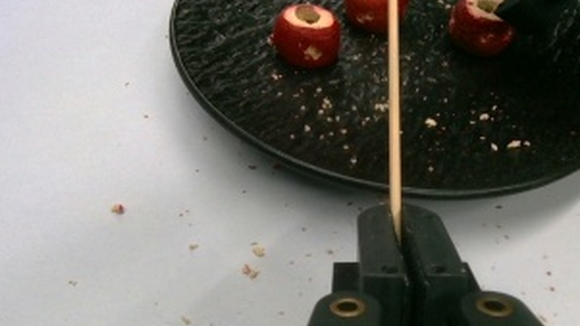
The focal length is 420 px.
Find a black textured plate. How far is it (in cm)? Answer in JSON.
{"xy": [513, 116], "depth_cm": 17.8}
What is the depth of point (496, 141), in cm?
16.4
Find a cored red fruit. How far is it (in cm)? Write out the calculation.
Position in the image: (307, 27)
Opposite edges: (272, 35), (340, 35)
Size in the image = 340 - 272 = 68 px
True size ≈ 2.9 cm
Depth = focal length · true size / size in the image = 420 · 2.9 / 68 = 17.9 cm
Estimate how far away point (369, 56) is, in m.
0.197
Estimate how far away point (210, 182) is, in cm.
16.0
